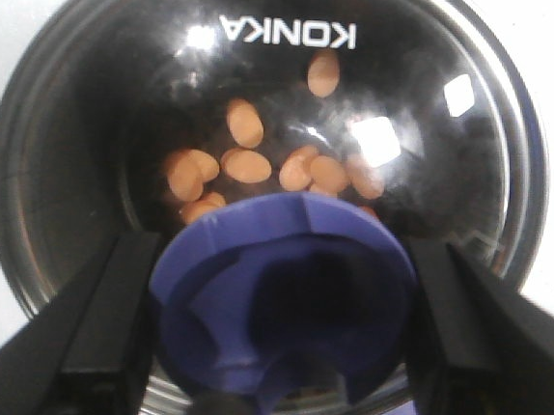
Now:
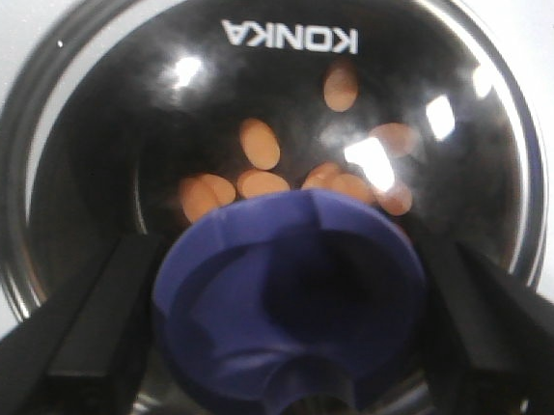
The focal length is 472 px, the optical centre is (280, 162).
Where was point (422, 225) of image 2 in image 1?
[408, 205]
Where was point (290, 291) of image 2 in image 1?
moved
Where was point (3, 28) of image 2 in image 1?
[10, 16]
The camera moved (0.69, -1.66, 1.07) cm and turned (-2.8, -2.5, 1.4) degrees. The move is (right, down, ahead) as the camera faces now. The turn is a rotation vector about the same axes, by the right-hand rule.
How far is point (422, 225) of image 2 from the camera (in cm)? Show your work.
Match in image 1: (408, 205)
Lens distortion: small
Corrected for the turn = (408, 205) rotated by (2.8, 2.5, -1.4) degrees = (431, 179)
Disparity in y = 179 - 225 = -46 px
Pixels from centre = 179 - 162 = 17 px
Depth = (focal length * move down - pixels from centre * move ahead) / disparity = (472 * (-1.66) - 17 * 1.07) / (-46) = (-783.52 - 18.19) / (-46) = -801.71 / (-46) = 17.4 cm
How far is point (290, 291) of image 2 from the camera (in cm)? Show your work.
Match in image 1: it moved, so can't triangulate
Depth by eye ≈ 8.8 cm
